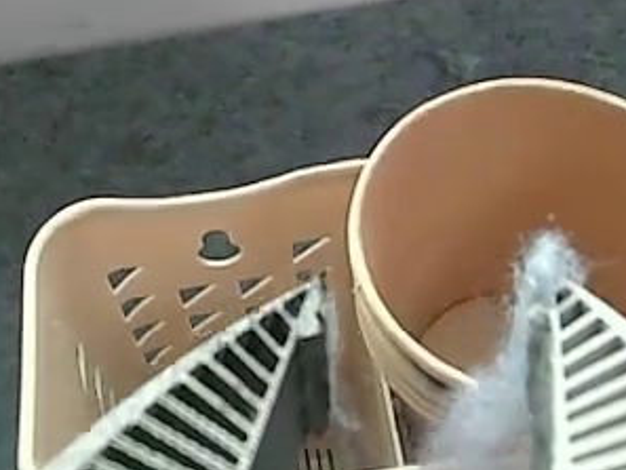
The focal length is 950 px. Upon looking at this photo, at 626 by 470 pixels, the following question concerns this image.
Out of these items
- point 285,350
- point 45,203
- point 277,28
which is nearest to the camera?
point 285,350

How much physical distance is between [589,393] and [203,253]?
16.2 cm

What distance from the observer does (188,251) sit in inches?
9.58

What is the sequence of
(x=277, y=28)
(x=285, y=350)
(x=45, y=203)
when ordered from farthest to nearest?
(x=277, y=28)
(x=45, y=203)
(x=285, y=350)

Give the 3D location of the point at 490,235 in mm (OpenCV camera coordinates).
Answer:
(47, 0, 254)

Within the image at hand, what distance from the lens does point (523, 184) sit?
237 millimetres

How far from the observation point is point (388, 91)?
0.444m

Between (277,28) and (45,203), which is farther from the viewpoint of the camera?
(277,28)

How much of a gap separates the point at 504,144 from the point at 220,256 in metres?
0.082

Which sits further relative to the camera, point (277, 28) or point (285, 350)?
point (277, 28)

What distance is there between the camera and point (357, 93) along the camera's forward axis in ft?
1.459

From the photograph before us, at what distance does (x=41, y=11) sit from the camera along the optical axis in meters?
0.448

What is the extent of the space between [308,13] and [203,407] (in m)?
0.387

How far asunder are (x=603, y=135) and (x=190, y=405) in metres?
0.137

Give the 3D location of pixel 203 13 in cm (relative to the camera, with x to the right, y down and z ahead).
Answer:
(-5.4, -10.9, 46.6)

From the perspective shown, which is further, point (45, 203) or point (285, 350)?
point (45, 203)

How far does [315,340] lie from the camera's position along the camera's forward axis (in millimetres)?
127

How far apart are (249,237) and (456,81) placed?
23.4 cm

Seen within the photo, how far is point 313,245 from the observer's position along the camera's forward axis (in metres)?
0.251

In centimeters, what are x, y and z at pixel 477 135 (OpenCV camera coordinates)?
(3.9, -2.4, 22.5)

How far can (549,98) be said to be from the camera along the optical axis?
0.703 ft

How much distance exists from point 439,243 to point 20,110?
0.269 m

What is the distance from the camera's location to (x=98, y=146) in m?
0.437
